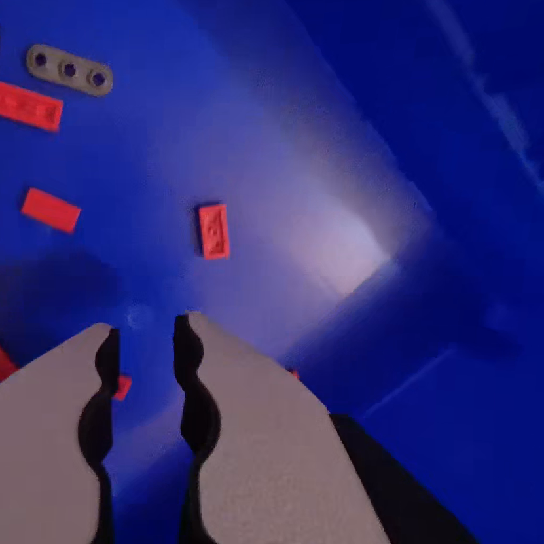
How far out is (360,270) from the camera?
0.620 ft

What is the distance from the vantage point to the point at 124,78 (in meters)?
0.155

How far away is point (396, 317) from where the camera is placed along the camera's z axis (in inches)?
7.75

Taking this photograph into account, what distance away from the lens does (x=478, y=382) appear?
18.7 cm

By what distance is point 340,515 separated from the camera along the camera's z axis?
7.4cm

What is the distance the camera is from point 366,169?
181 millimetres

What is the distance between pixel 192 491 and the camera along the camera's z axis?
7.4cm
